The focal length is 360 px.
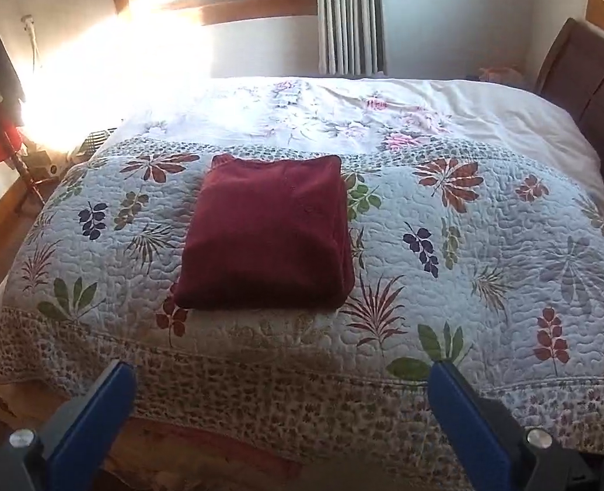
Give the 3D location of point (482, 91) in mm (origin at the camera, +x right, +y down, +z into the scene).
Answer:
(726, -620, 1206)

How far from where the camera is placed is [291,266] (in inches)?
18.15

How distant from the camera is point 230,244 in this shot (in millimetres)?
486

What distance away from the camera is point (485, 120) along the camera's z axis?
1.10 meters

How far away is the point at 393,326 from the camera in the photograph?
45.8 centimetres

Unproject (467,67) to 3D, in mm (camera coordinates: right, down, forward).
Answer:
(1044, -1120, 1871)

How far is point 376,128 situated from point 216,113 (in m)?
0.66

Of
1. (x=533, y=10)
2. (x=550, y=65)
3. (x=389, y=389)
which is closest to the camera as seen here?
(x=389, y=389)

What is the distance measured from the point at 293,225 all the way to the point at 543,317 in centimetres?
42.7

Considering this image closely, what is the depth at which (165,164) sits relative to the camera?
0.72 m

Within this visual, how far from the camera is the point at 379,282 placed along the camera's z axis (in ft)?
1.63

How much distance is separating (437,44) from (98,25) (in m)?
2.32

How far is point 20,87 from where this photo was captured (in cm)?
163.2

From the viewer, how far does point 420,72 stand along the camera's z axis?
195.0 centimetres

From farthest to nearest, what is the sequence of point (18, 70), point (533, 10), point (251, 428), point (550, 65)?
point (18, 70) > point (533, 10) > point (550, 65) > point (251, 428)

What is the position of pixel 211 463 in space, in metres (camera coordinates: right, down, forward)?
(-0.167, 0.411, 0.570)

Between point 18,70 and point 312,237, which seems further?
point 18,70

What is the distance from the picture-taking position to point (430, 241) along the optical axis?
57.2 cm

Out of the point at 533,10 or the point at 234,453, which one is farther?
the point at 533,10

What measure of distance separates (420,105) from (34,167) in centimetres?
265.1

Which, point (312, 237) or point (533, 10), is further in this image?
point (533, 10)

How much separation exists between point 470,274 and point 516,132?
2.510 feet

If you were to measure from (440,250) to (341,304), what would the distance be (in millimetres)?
224
